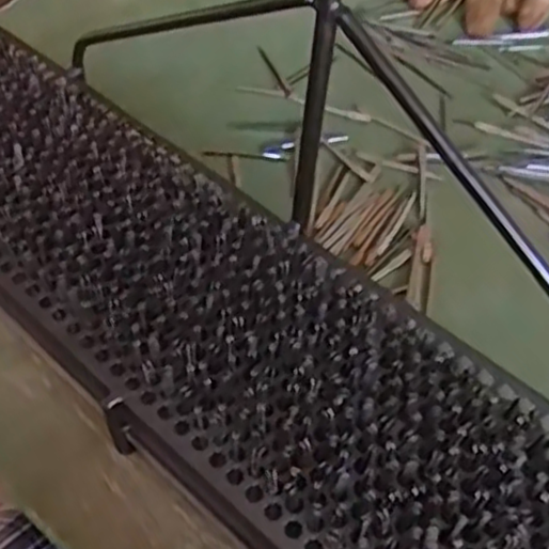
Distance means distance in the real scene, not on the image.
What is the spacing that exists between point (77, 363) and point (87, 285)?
4.2 centimetres

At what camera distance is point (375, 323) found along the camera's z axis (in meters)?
0.396

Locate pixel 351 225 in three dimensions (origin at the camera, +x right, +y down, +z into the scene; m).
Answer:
(0.054, -0.034, 0.532)

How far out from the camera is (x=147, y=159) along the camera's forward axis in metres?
0.463

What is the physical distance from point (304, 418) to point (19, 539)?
1.065 ft

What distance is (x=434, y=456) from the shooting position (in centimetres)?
35.7

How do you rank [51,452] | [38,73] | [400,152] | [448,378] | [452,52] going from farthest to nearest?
[452,52], [400,152], [38,73], [51,452], [448,378]

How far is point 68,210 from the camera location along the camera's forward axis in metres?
0.431

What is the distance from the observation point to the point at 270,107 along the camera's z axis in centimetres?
58.1

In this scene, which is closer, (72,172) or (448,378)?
(448,378)

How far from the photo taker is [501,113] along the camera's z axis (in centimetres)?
60.7

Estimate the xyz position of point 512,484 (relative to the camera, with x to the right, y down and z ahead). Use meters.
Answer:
(0.104, 0.092, 0.347)

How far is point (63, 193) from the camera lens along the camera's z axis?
0.438 metres

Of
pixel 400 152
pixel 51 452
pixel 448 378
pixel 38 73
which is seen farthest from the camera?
pixel 400 152

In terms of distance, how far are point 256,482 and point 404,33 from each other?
453 mm

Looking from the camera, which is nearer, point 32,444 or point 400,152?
point 32,444

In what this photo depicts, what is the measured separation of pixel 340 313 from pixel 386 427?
0.064m

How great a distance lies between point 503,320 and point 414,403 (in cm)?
14.4

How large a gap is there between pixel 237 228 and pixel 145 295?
0.216ft

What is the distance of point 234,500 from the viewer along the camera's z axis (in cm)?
35.5

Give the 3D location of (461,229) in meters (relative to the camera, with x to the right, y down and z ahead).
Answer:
(0.129, -0.032, 0.530)

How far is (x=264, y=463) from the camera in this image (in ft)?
1.180

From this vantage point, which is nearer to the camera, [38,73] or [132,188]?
[132,188]
